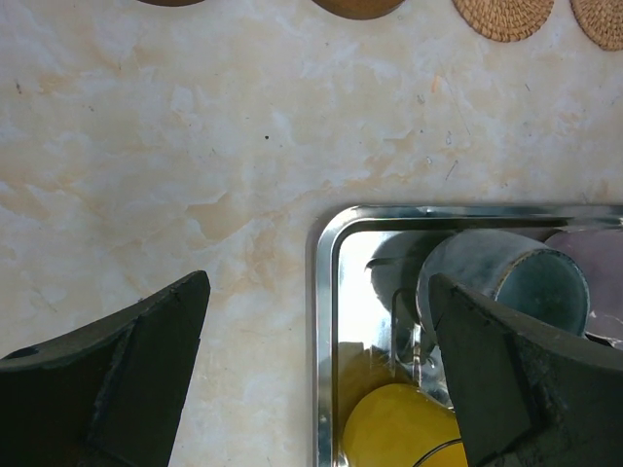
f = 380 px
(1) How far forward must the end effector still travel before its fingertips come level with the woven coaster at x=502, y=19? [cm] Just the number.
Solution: 24.9
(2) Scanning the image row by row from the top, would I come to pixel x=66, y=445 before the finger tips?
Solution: no
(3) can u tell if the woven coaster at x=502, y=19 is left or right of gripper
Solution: right
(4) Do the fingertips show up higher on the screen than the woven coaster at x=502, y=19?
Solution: no
